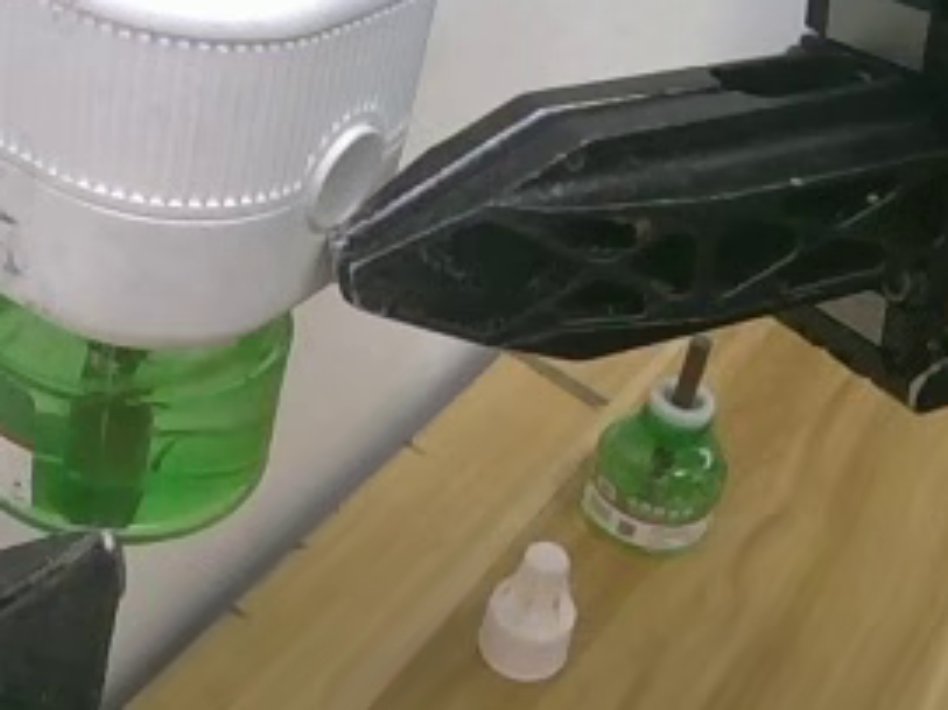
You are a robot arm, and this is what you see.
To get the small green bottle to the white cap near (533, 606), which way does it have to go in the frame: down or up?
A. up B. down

B

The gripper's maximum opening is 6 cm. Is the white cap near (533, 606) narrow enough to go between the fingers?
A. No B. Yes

B

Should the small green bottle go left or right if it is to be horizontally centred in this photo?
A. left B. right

A

